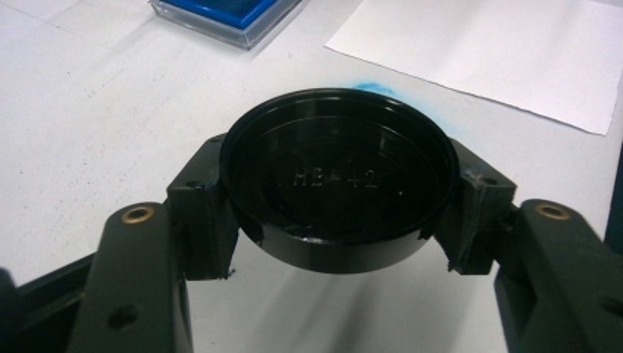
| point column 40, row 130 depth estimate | 18.1 cm. |
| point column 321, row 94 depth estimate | 10.6 cm. |
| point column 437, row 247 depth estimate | 12.9 cm. |
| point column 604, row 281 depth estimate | 5.5 cm. |
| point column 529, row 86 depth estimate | 16.6 cm. |
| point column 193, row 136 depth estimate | 16.9 cm. |
